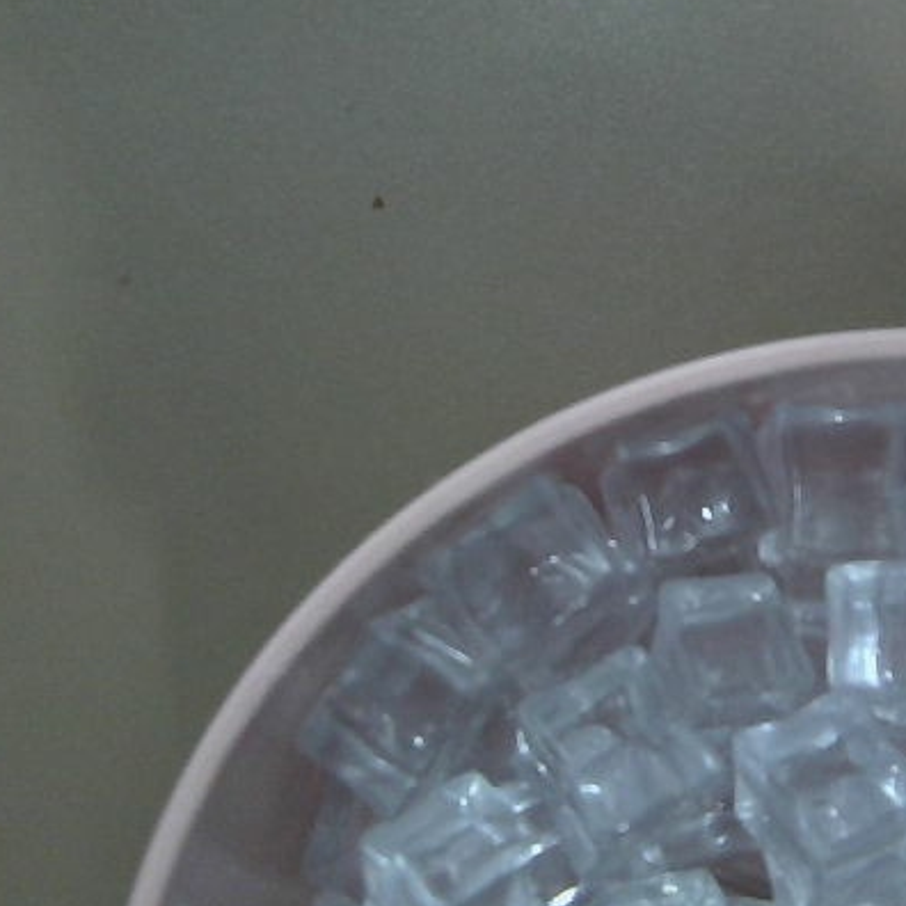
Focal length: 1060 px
### Would a 0.6 inches slot accommodate the ice at (687, 499) widthwise?
No

### Estimate depth: the ice at (687, 499).
6.8 inches

